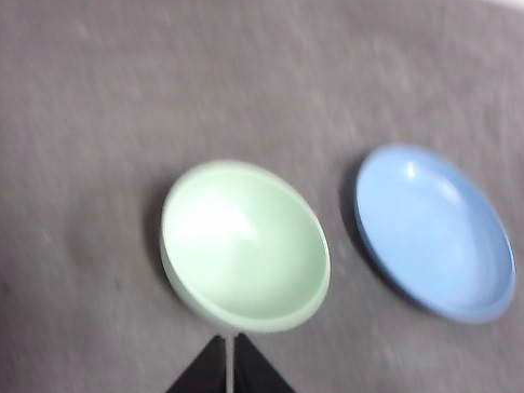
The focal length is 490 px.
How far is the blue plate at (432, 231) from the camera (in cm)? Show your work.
True span ≈ 20.3 cm
Opposite edges: (365, 160), (505, 309)
Span in pixels = sqrt((505 - 365)^2 + (309 - 160)^2) = 204 px
Depth = focal length * true span / span in pixels = 490 * 20.3 / 204 = 48.8 cm
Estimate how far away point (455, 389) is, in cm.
45.0
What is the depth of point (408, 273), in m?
0.49
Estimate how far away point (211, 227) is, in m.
0.41
